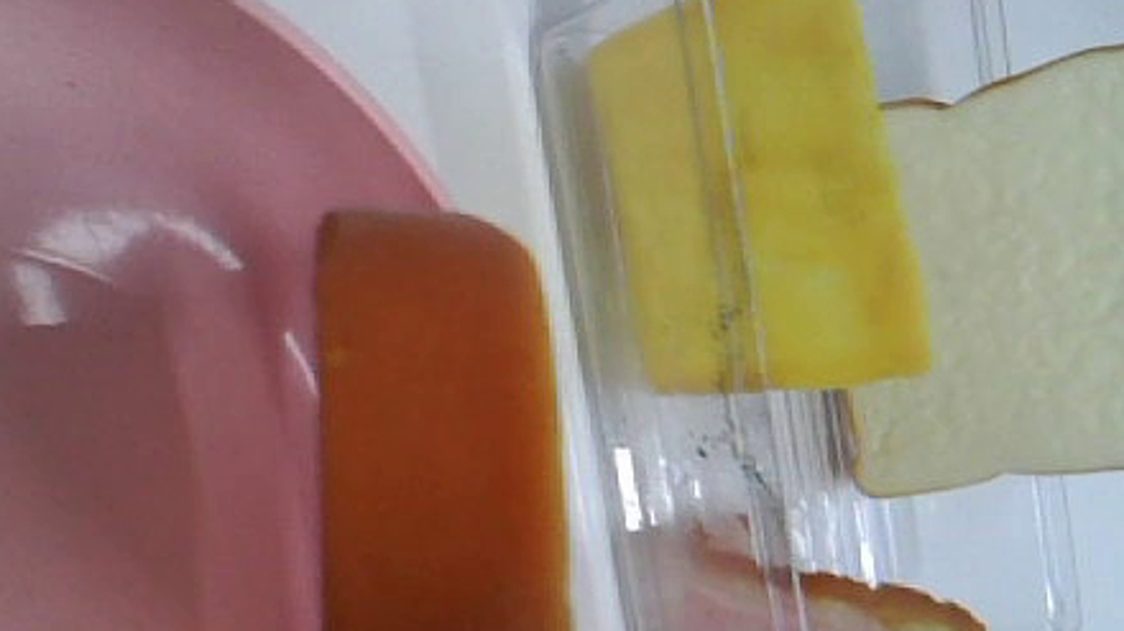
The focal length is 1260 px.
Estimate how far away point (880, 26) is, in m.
0.354
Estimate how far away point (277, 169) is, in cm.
22.1
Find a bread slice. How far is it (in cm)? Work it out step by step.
Position in the image: (1084, 190)
Edges: (1052, 65), (1052, 471)
Apparent size = 471 - 65 = 406 px
Actual size ~ 10.1 cm
Depth = focal length * actual size / apparent size = 1260 * 10.1 / 406 = 31.3 cm
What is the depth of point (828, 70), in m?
0.234
